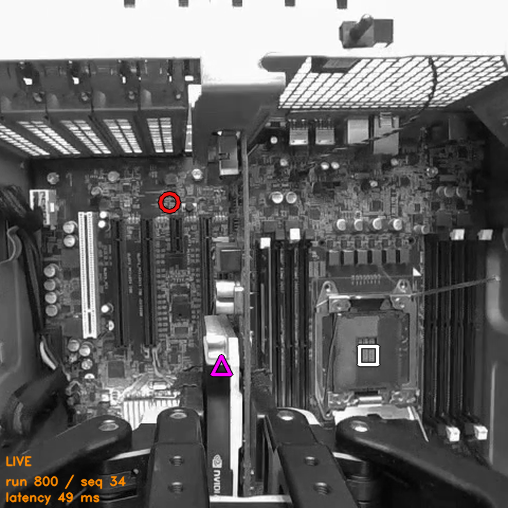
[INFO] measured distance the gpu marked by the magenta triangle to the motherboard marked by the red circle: 0.181 meters
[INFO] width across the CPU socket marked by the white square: 0.075 meters
